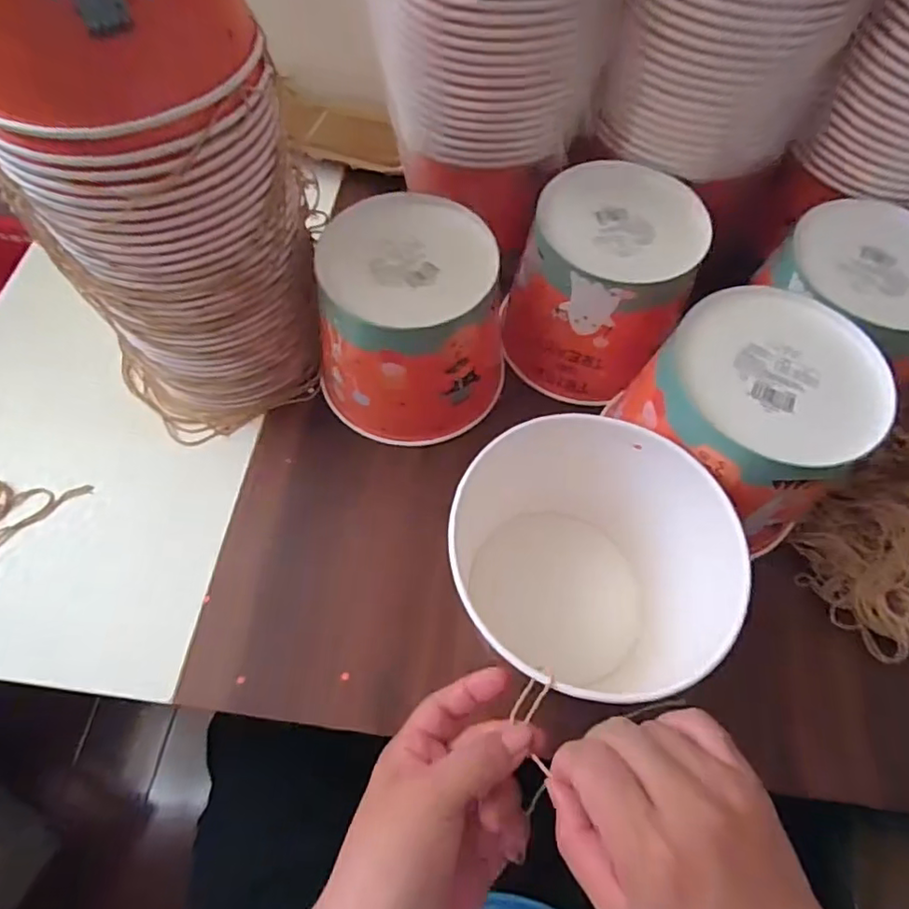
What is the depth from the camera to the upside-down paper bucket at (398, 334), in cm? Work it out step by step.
Edges: (409, 192), (409, 447)
Physical size across the line of sight ≈ 20.8 cm
Apparent size = 447 - 192 = 255 px
Focal length ≈ 580 px
Distance = focal length · physical size / apparent size = 580 · 20.8 / 255 = 47.3 cm
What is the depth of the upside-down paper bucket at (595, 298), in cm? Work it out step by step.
Edges: (643, 165), (564, 402)
Physical size across the line of sight ≈ 20.8 cm
Apparent size = √((643 - 564)² + (402 - 165)²) = 250 px
Distance = focal length · physical size / apparent size = 580 · 20.8 / 250 = 48.3 cm
